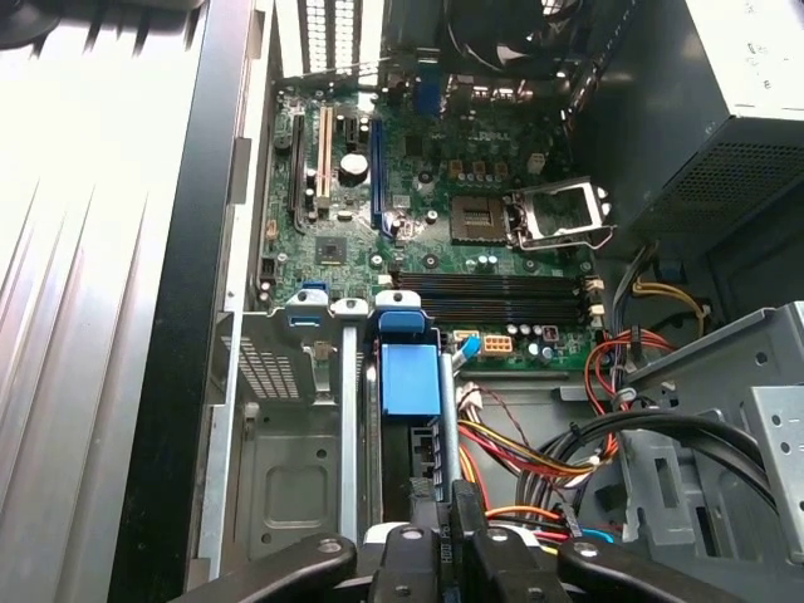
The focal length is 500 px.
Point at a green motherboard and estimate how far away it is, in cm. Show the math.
Location: (484, 151)
Edges: (267, 199), (542, 179)
Size in the image = √((542 − 267)² + (199 − 179)²) = 276 px
True size ≈ 21.6 cm
Distance from the camera = focal length × true size / size in the image = 500 × 21.6 / 276 = 39.1 cm
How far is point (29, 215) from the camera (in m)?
0.356
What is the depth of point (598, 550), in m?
0.107
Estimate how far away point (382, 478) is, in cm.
17.0
